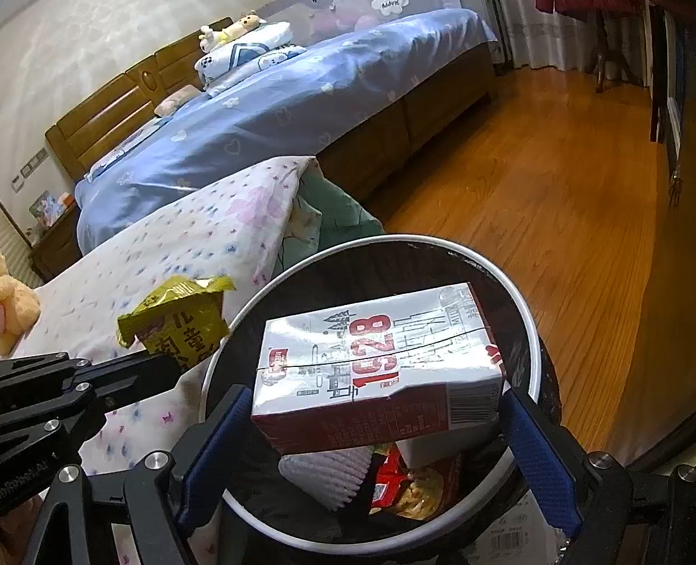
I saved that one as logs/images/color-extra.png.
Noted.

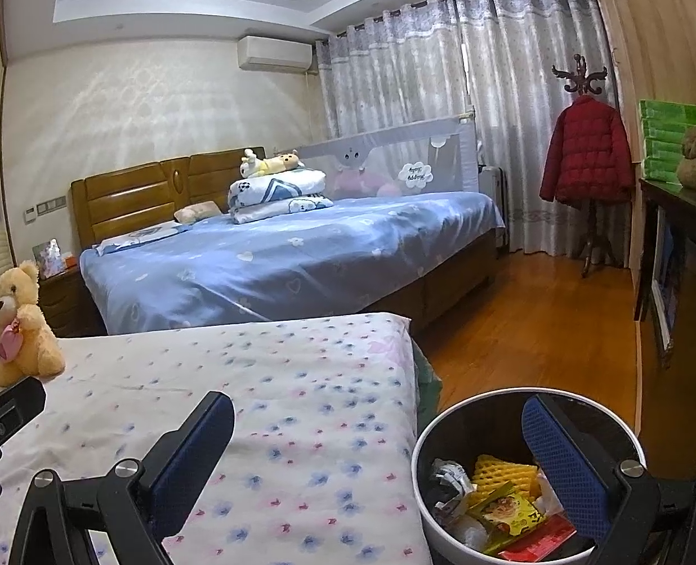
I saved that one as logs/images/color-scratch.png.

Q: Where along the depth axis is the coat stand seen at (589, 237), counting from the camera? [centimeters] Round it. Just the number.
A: 183
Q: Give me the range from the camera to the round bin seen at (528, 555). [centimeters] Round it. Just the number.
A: 18
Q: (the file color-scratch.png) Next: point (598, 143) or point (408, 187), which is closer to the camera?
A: point (598, 143)
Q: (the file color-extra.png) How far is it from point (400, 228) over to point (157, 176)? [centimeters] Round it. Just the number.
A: 67
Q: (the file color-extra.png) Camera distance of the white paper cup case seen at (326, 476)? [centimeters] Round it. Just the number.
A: 21
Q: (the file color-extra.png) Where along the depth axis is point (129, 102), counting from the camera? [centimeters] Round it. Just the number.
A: 191
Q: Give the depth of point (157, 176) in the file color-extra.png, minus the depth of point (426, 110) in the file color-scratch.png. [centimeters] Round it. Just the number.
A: -193
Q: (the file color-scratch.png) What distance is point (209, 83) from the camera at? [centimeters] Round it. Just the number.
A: 247
